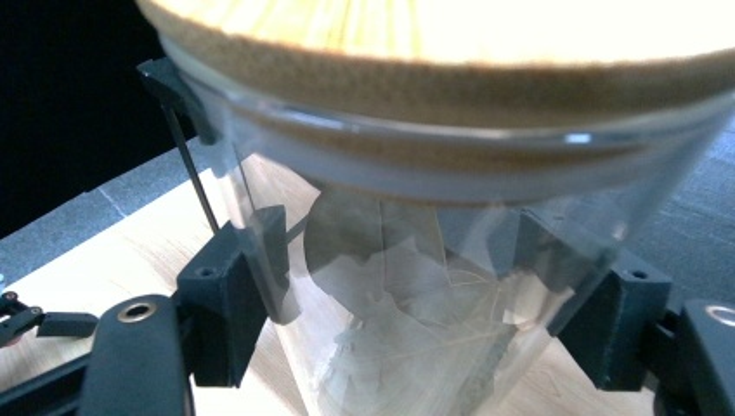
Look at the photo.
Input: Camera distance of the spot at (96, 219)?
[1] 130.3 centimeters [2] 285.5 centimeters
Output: 1
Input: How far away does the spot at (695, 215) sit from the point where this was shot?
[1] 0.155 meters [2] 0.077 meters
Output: 1
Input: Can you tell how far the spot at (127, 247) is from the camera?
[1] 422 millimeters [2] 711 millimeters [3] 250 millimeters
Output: 1
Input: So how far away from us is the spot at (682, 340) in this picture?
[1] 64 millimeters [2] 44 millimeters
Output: 1
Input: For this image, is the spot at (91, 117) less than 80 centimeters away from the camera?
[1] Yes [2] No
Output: 2
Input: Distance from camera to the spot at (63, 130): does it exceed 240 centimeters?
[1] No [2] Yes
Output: 1
